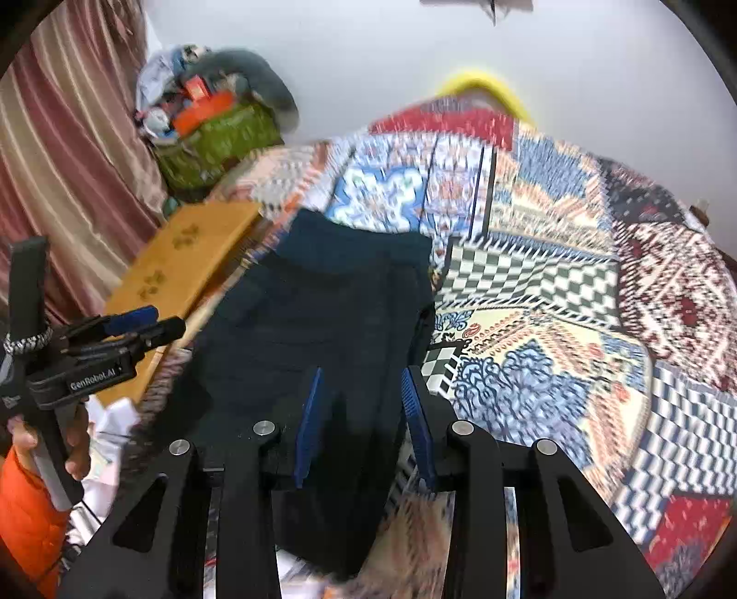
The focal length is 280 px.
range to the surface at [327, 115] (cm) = 112.8
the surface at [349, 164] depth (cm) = 37.8
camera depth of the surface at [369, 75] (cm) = 89.2
